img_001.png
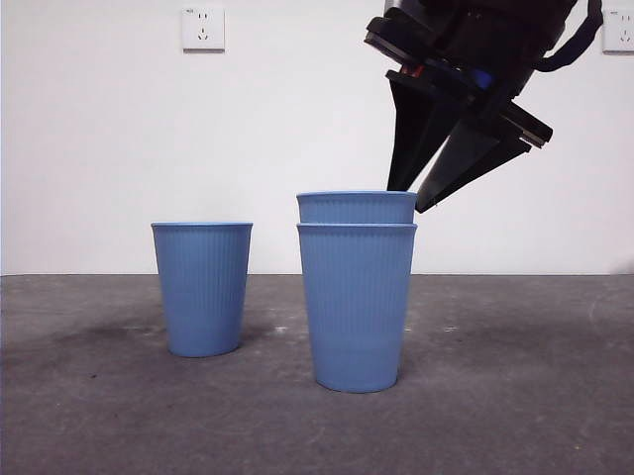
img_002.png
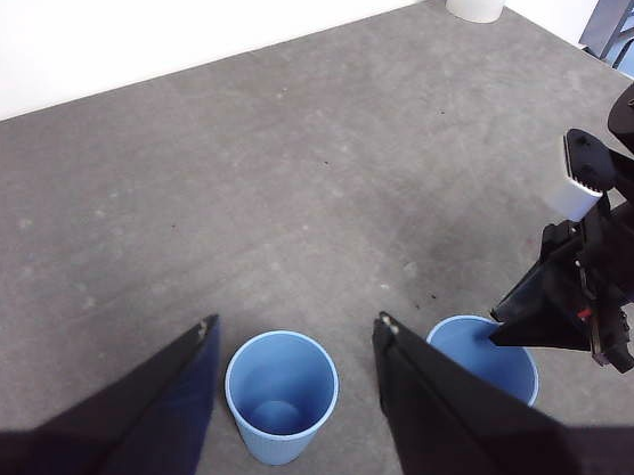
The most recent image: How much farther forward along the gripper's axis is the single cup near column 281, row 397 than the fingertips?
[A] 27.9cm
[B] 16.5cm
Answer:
A
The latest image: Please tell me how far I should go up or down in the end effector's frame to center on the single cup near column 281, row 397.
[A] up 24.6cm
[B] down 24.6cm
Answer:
B
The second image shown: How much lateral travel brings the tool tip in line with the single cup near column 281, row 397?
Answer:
Left 1.6cm
